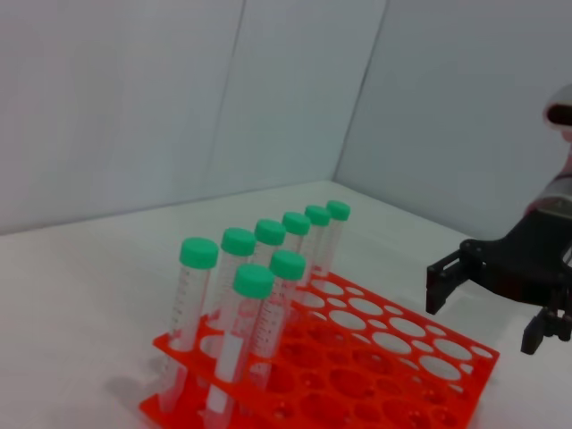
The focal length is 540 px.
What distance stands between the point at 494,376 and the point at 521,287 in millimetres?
116

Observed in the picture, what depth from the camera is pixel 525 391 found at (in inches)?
19.08

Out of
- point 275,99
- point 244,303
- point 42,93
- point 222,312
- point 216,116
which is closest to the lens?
point 244,303

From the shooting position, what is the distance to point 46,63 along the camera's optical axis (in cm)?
47.1

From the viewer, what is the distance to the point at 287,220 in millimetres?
386

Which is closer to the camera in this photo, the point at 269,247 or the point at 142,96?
the point at 269,247

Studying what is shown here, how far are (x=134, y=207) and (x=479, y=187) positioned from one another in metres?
0.570

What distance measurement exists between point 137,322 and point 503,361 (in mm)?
345

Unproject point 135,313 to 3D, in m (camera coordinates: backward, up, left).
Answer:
(-0.436, -0.077, 0.115)

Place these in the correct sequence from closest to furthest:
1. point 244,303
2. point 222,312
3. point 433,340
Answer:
point 244,303, point 222,312, point 433,340

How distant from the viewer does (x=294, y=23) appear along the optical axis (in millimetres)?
731

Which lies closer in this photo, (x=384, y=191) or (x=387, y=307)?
(x=387, y=307)

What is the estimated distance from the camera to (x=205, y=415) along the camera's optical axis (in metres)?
0.315

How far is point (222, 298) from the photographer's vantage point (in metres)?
0.333

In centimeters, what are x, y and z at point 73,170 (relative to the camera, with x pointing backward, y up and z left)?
(-54.3, 4.6, 20.4)

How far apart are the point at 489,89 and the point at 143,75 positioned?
568 millimetres

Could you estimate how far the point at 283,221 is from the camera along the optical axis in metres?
0.388

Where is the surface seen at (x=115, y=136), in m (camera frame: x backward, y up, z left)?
(-0.568, 0.084, 0.170)

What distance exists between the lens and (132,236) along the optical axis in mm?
567

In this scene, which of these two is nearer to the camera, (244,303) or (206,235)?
(244,303)

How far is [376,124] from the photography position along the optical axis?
3.193ft

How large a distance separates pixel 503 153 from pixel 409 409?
2.168 feet

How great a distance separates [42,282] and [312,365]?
0.238 meters
